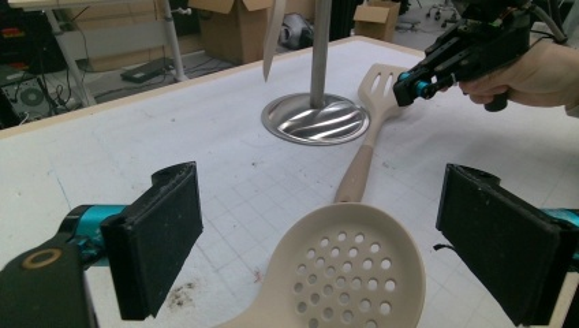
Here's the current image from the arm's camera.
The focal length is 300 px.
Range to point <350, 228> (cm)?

Around 20.7cm.

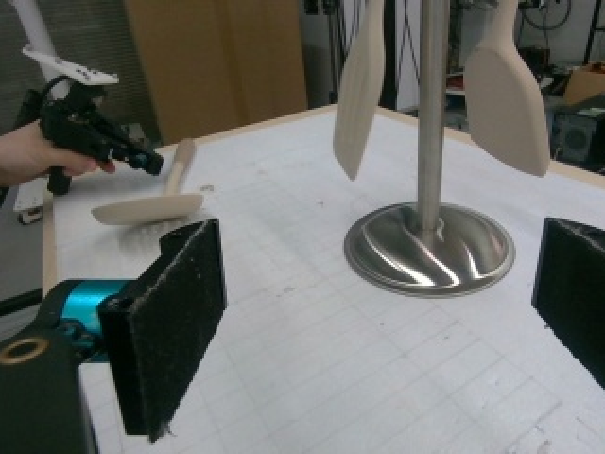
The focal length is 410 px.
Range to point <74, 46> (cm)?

Around 226.6cm.

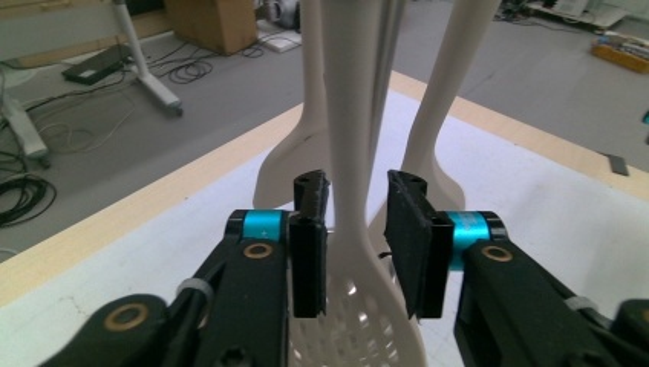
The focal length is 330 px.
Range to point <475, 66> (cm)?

Around 209.7cm.

